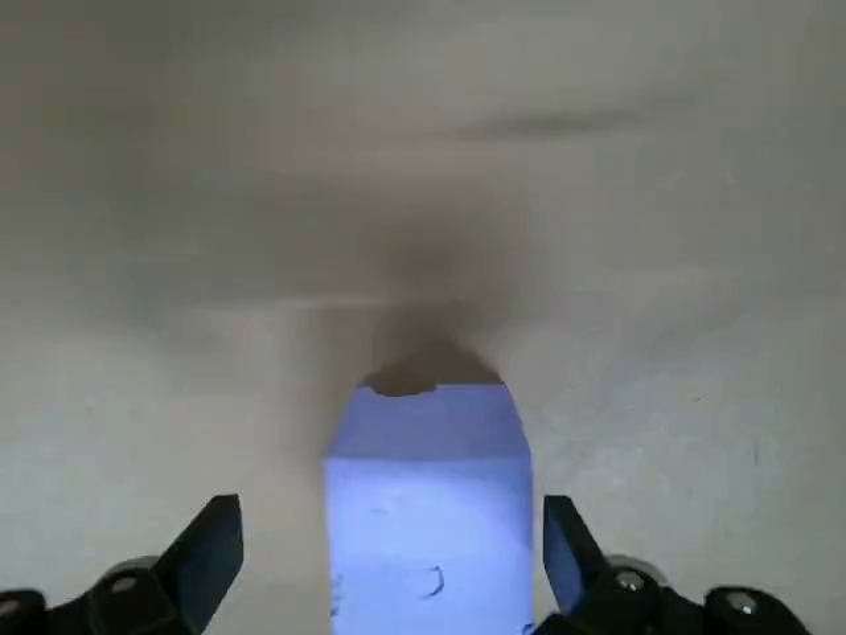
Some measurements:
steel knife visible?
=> no
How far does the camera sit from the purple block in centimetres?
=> 13.6 centimetres
